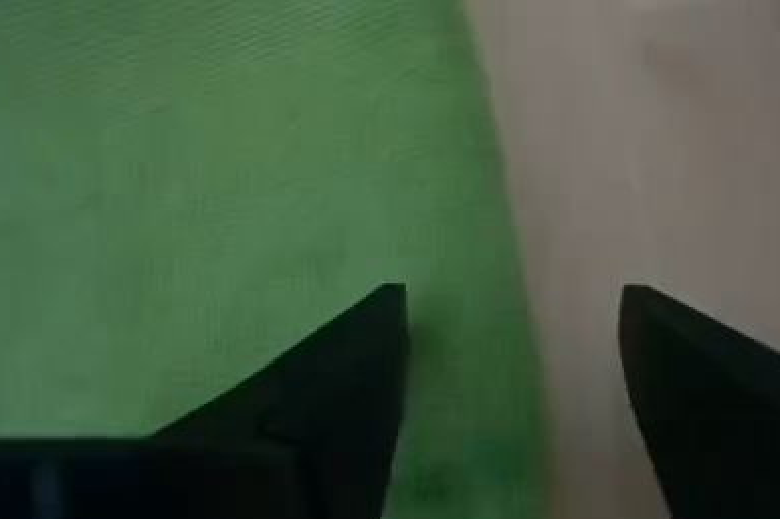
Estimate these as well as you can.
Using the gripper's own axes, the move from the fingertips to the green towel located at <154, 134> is 8.5 cm left, 1.9 cm up and 5.5 cm forward.
